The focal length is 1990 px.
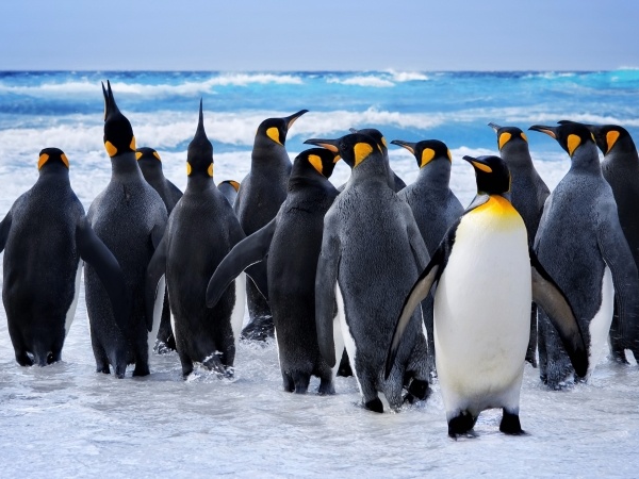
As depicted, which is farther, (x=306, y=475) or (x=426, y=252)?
(x=426, y=252)

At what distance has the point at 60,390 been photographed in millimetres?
7909

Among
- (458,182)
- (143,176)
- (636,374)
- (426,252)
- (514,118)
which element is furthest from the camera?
(514,118)

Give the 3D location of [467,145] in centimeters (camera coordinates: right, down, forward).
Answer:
(314, -200, 4219)

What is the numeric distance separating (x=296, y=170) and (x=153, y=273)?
34.7 inches

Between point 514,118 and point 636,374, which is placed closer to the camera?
point 636,374

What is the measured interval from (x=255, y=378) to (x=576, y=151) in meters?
1.71

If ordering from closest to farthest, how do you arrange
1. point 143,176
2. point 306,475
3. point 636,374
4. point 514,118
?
point 306,475 < point 636,374 < point 143,176 < point 514,118

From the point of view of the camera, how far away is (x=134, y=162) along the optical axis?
9.26m

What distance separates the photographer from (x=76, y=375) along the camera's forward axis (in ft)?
28.0

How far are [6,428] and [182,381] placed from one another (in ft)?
5.95

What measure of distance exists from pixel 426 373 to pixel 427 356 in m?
0.07

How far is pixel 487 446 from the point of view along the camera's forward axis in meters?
6.16

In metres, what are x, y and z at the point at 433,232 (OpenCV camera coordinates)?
(0.50, -0.03, 8.68)

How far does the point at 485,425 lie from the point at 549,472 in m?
1.10

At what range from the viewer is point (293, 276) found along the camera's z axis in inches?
305

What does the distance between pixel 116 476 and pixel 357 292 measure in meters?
1.66

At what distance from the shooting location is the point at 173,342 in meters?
10.1

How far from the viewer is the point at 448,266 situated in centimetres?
642

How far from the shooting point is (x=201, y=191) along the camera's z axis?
8.62m

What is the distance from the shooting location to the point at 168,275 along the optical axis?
844 centimetres

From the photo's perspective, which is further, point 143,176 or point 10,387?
point 143,176

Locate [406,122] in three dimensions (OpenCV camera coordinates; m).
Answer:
(2.01, -2.70, 45.92)
